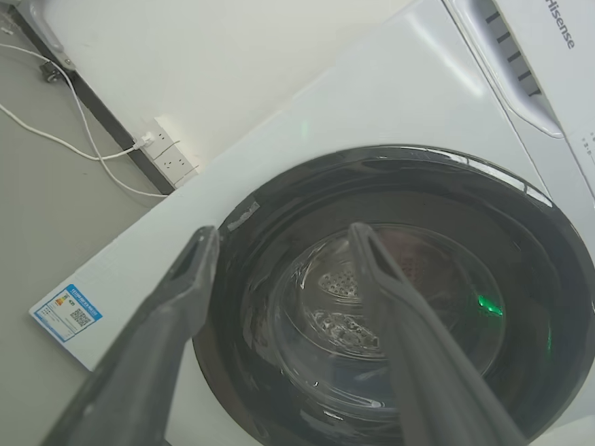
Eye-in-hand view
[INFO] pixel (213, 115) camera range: 983 mm
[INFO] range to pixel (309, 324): 520 mm
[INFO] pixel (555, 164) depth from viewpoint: 368 mm
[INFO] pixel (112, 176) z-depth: 952 mm
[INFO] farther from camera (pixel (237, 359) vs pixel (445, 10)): pixel (237, 359)
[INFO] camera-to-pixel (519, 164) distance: 368 mm
